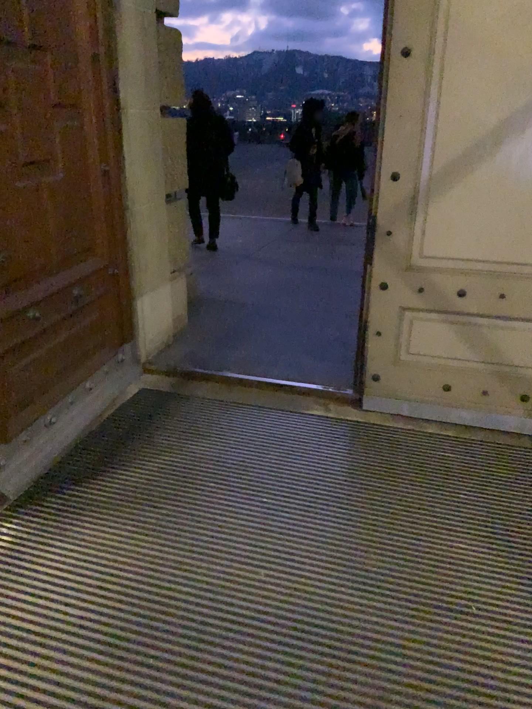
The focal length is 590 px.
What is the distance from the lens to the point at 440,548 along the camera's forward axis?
7.19 feet

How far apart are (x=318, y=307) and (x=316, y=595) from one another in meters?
3.03

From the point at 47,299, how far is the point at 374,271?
1576 mm

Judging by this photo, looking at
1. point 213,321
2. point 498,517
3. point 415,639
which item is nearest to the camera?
point 415,639

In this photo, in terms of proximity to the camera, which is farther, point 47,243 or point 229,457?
point 229,457

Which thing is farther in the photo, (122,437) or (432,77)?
(122,437)

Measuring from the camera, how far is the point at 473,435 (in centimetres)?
298

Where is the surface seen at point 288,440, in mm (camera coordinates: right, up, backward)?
(115, -462, -2908)

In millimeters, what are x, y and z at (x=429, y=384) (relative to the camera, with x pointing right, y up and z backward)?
(867, -201, -3107)

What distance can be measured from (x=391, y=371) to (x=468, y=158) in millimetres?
1129

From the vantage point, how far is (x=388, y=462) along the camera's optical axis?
2738 mm

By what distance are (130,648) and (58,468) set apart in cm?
108

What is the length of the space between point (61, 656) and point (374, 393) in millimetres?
2019

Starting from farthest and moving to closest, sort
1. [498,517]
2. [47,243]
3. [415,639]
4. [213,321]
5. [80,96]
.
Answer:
[213,321] → [80,96] → [47,243] → [498,517] → [415,639]

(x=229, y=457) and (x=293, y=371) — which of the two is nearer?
(x=229, y=457)

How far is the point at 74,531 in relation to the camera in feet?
7.40

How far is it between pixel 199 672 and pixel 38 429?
1337 millimetres

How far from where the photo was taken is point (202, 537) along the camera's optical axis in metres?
2.24

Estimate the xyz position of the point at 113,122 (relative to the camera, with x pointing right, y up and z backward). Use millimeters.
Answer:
(-777, 1155, -3031)

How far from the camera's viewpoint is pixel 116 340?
334cm

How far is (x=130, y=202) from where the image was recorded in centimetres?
331

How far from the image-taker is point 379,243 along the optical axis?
2.93 metres

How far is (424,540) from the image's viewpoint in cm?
223
